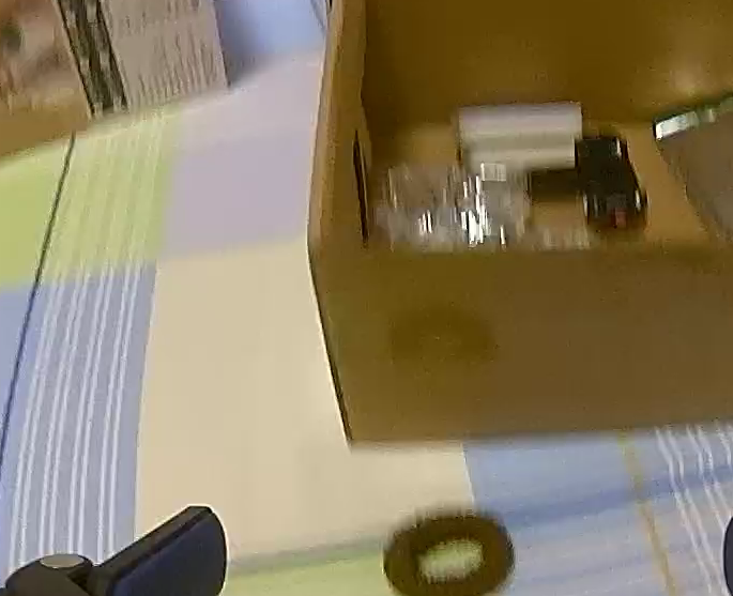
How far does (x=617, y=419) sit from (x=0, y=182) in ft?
1.267

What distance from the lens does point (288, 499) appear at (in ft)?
1.064

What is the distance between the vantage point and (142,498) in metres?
0.328

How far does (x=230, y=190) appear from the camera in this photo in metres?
0.441

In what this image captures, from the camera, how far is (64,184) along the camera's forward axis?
17.95 inches

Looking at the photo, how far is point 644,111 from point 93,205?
1.071 feet

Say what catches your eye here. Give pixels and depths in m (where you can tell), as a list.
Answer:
- white lidded case (520, 131): 0.381 m
- pastel checked tablecloth (92, 329): 0.387 m
- small black toy car (611, 179): 0.398 m
- crinkled clear plastic pack (451, 205)
- open brown cardboard box (702, 329): 0.265 m

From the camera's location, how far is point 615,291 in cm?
24.9

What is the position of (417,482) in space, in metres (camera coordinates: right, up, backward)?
(0.020, -0.076, -0.326)

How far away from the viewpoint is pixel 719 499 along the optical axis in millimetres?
306

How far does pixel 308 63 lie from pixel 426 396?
29.4 cm

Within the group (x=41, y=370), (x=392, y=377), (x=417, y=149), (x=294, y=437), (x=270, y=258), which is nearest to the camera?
(x=392, y=377)

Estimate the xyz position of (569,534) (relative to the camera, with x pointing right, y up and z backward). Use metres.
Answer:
(0.080, -0.096, -0.304)

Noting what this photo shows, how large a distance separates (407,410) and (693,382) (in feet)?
0.374

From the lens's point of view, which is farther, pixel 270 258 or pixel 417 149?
pixel 417 149

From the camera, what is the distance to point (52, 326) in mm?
390

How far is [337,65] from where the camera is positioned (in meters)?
0.302

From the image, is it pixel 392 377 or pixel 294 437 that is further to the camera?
pixel 294 437
